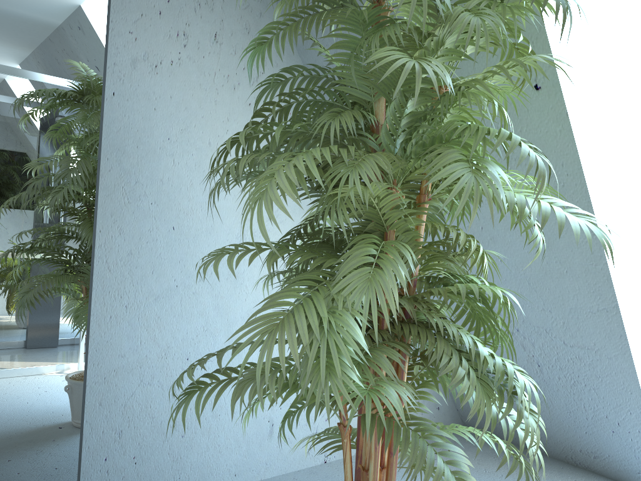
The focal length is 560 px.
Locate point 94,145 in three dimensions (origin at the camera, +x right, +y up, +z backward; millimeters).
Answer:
(-798, 334, -1956)

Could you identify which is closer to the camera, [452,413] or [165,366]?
[165,366]

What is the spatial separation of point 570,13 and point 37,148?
1625 mm

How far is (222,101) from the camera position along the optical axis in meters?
2.25

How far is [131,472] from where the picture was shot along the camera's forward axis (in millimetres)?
2068

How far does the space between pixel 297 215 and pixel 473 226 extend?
0.77 m

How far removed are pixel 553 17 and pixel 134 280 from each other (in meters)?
1.67

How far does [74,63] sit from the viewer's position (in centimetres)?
190

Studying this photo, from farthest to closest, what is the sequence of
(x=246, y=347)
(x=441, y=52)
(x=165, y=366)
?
(x=246, y=347), (x=165, y=366), (x=441, y=52)

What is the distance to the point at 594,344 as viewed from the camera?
228 centimetres

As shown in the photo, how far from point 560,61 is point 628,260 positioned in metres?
1.32

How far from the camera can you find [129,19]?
2004 mm

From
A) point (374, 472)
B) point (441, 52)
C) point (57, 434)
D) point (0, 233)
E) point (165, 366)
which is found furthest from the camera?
point (165, 366)

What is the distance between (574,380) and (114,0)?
2435mm

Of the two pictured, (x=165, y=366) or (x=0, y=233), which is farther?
(x=165, y=366)

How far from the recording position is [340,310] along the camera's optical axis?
104 cm

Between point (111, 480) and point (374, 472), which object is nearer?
point (374, 472)

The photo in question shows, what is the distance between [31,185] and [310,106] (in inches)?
39.9

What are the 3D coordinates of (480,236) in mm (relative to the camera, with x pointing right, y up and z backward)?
(682, 17, -2369)

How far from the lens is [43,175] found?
186 cm

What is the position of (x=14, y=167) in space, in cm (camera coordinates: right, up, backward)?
(-99, 24, -180)

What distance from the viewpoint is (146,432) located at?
2099mm

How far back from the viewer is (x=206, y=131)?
2214mm
